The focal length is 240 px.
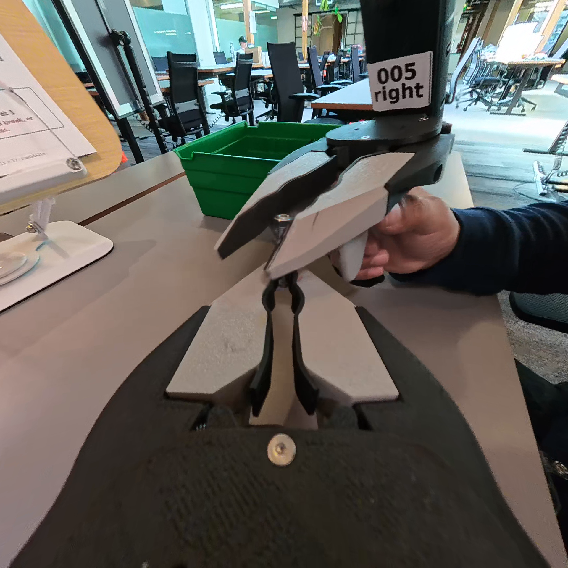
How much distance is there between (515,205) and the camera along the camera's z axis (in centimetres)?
196.4

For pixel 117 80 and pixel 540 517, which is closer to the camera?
pixel 540 517

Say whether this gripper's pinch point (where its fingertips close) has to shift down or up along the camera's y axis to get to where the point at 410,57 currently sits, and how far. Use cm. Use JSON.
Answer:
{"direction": "up", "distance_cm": 11.7}

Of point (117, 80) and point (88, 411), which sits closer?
point (88, 411)

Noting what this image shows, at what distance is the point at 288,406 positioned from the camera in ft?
0.598

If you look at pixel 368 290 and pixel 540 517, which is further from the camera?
pixel 368 290

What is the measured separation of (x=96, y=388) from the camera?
0.196 meters

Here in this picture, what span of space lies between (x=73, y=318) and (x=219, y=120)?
16.102 feet

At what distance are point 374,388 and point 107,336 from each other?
0.260 m

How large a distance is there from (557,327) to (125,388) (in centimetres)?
45.8

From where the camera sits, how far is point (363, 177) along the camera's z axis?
0.115m

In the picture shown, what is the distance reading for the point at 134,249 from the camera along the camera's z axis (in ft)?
1.117

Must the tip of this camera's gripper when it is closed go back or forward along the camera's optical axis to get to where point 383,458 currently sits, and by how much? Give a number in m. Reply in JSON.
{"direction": "back", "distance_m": 0.104}

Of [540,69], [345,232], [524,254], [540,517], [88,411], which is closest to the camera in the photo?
[345,232]

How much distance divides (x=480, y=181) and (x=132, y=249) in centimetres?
309.1

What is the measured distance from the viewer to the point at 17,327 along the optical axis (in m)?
0.244

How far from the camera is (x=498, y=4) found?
4854 millimetres

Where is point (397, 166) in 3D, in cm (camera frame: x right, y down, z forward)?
(5.6, -5.8, 11.7)

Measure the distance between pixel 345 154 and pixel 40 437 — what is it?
11.43 inches

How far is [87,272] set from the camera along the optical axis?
30.4 centimetres

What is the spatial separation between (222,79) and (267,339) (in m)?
4.869

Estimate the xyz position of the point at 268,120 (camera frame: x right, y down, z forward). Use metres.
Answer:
(-0.290, -3.051, 4.448)

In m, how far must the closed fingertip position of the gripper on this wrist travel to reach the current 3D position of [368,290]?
0.153

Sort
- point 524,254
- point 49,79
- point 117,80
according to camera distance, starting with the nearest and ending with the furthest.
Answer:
1. point 524,254
2. point 49,79
3. point 117,80

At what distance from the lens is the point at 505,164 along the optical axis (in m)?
2.630

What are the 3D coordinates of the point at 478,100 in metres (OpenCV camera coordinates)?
(3.807, -3.587, 4.665)

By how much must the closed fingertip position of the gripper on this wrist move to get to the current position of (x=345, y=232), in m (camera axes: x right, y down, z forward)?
(0.027, -0.008, -0.049)
